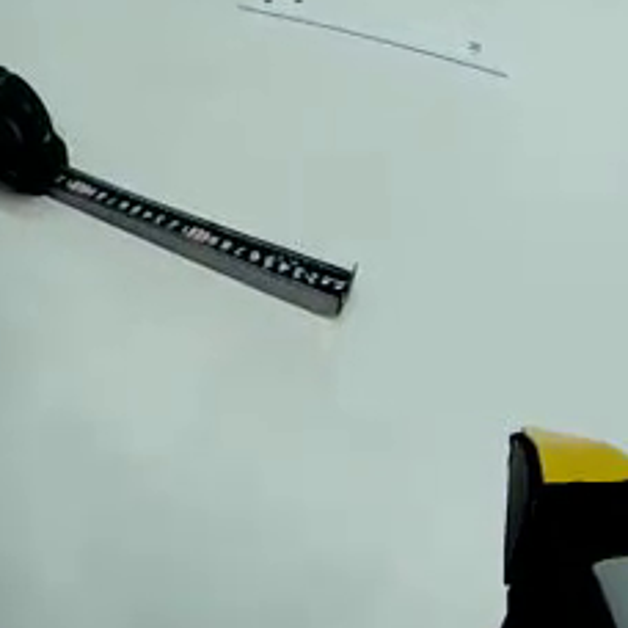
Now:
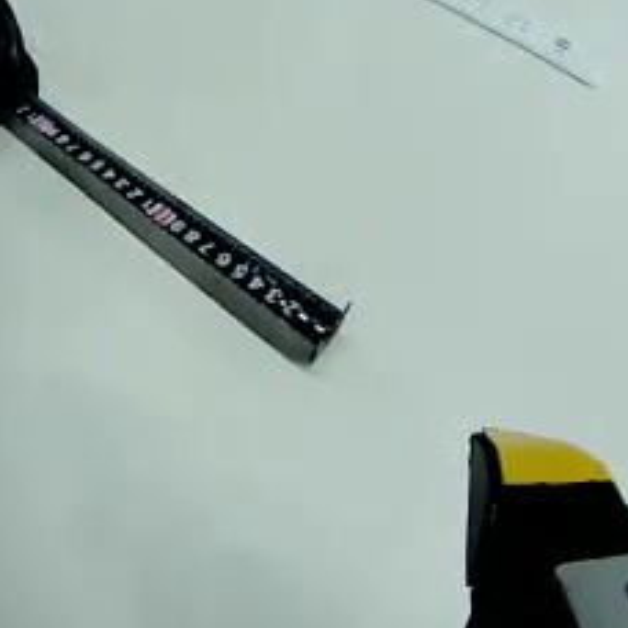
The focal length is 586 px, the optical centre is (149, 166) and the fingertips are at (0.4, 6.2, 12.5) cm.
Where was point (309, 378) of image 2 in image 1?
[334, 331]
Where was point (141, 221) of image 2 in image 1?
[182, 244]
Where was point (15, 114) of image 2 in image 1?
[54, 183]
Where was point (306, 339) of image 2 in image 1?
[334, 297]
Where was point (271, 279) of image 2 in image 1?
[293, 261]
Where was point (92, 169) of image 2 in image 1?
[131, 214]
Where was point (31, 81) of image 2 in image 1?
[62, 155]
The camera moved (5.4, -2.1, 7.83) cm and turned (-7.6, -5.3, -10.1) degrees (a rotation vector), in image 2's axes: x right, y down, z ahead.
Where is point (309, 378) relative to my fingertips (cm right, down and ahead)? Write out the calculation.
Same point in image 1: (334, 331)
Lens distortion: large, but it has little effect on this depth
Without the rotation = (334, 331) rotated by (7.6, 5.3, 10.1) degrees = (363, 288)
Disparity in y = 288 − 378 = -90 px
Pixels from centre = 288 − 166 = 122 px
Depth = (focal length × move down − pixels from centre × move ahead) / disparity = (586 × (-2.1) − 122 × 7.83) / (-90) = (-1230.6 − 955.26) / (-90) = -2185.86 / (-90) = 24.3 cm
Right of the camera ≈ 7.1 cm
Down from the camera ≈ 9.4 cm
Offset = (right, down, depth) − fingertips = (7.1, 9.4, 24.3) − (0.4, 6.2, 12.5) = (6.7, 3.2, 11.8) cm
Between the fingers? no
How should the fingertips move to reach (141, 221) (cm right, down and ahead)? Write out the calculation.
Same point in image 1: (182, 244)
Lens distortion: small
Without the rotation = (182, 244) rotated by (7.6, 5.3, 10.1) degrees = (229, 176)
Disparity in x = 229 − 141 = 88 px
Pixels from centre = 229 − 149 = 80 px
Depth = (focal length × move right − pixels from centre × move ahead) / disparity = (586 × 5.4 − 80 × 7.83) / 88 = (3164.4 − 626.4) / 88 = 2538 / 88 = 28.8 cm
Right of the camera = (x − centre x) × depth / focal length = (141 − 149) × 28.8 / 586 = -0.4 cm
Down from the camera = (y − centre y) × depth / focal length = (221 − 166) × 28.8 / 586 = 2.7 cm
Offset = (right, down, depth) − fingertips = (-0.4, 2.7, 28.8) − (0.4, 6.2, 12.5) = (-0.8, -3.5, 16.3) cm
Between the fingers? no
